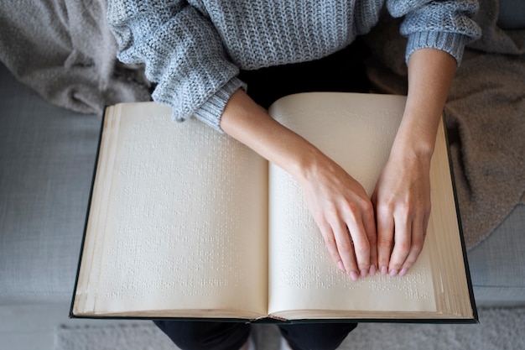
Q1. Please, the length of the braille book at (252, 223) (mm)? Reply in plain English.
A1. A ruler laid along the braille book at (252, 223) would read about 526 mm.

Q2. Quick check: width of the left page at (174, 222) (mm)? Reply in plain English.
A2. The left page at (174, 222) is approximately 257 mm in width.

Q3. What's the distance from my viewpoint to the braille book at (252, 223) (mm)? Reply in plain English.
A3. Measured from the camera, the braille book at (252, 223) is 975 mm away.

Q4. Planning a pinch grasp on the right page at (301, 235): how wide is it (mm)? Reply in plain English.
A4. The span of the right page at (301, 235) from edge to edge is 254 mm.

